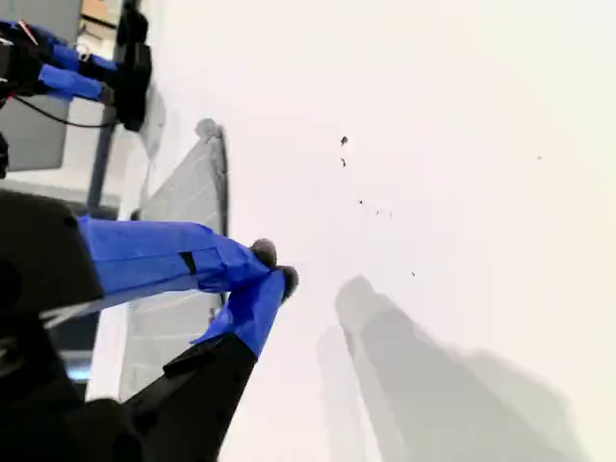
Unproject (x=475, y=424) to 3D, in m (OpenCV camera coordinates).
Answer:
(0.045, 0.053, 0.120)

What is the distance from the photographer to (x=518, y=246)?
4.61 inches

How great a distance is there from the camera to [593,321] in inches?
3.93

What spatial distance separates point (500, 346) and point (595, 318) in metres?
0.025

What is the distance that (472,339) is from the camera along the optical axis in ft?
0.408

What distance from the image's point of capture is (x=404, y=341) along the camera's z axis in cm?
14.4

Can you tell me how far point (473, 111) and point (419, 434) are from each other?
3.97 inches

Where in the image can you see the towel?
(182, 192)

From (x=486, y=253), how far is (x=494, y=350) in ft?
0.088

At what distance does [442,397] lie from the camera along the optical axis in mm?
130

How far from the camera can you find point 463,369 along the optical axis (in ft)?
0.411

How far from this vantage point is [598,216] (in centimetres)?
10.2

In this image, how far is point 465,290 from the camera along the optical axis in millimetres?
128

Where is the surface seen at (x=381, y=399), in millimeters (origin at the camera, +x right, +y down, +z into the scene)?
(24, 58, 149)
